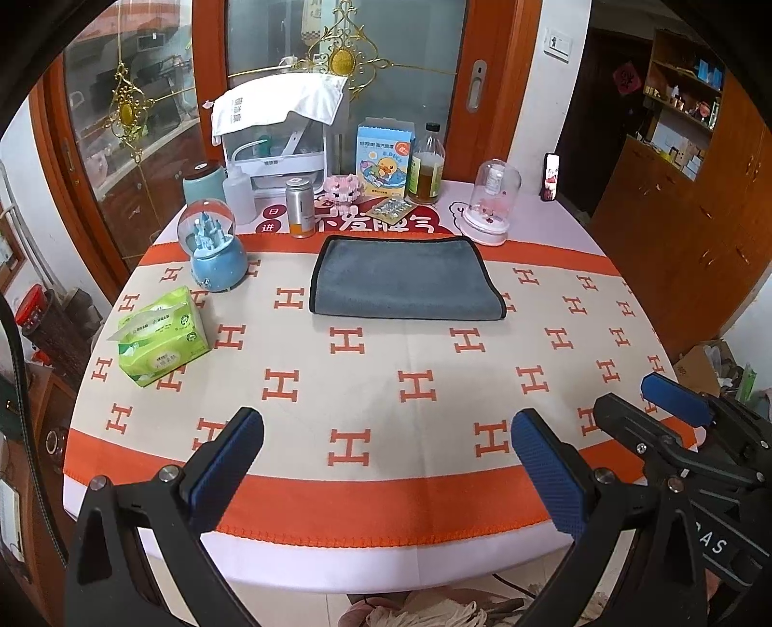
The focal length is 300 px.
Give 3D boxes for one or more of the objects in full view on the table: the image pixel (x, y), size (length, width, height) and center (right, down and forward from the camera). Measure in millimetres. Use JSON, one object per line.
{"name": "gray folded towel", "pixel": [448, 279], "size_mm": [291, 182, 30], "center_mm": [32, -66, 485]}

